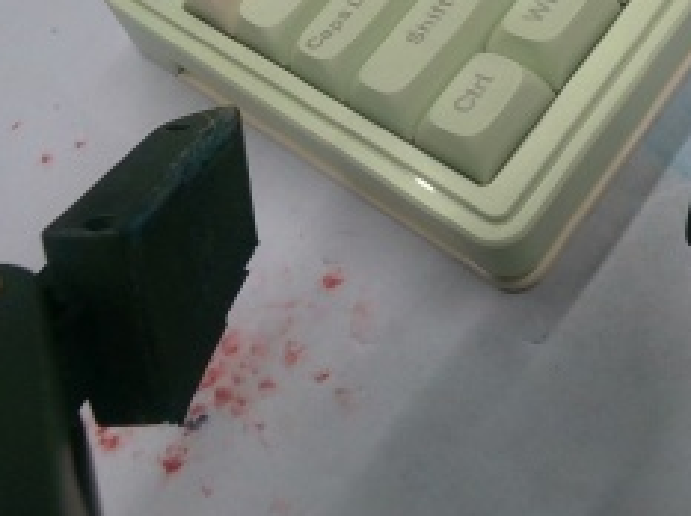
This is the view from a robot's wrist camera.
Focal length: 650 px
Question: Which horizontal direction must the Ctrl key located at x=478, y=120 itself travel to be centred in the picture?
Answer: left

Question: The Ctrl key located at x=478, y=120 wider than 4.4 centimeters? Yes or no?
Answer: no

